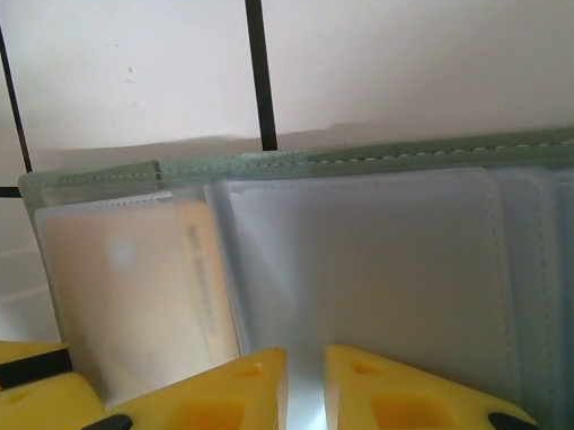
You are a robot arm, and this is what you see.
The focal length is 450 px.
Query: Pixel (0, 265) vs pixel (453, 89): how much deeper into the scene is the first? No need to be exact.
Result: 4 in
